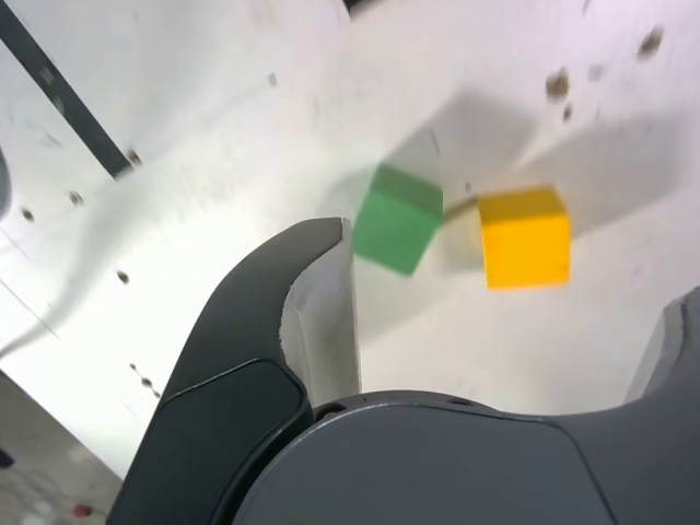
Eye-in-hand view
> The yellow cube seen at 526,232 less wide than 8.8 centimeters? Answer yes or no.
yes
